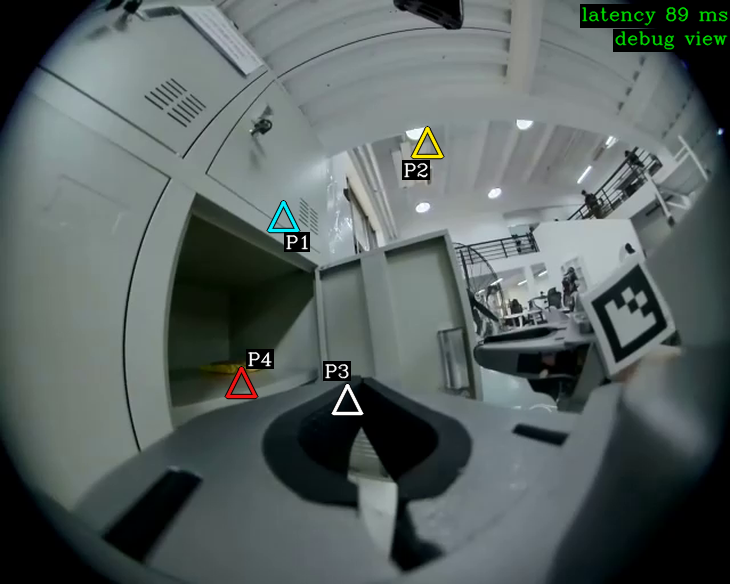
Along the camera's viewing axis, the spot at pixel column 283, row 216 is 9.8 inches out.
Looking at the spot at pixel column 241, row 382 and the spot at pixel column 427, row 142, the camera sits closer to the spot at pixel column 241, row 382.
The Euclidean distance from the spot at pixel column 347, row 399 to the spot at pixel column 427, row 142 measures 200.9 inches.
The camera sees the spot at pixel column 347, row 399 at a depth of 2.7 inches.
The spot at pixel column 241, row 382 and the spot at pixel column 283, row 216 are 11.2 inches apart.
